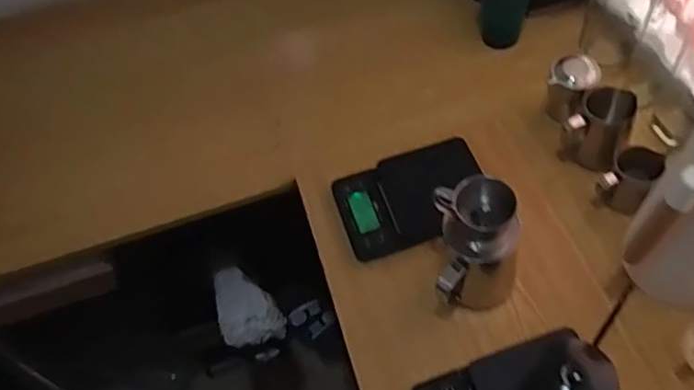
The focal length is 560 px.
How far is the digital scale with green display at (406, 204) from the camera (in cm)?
73.3
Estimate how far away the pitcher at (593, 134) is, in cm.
73.0
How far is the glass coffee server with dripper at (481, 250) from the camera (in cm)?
59.9
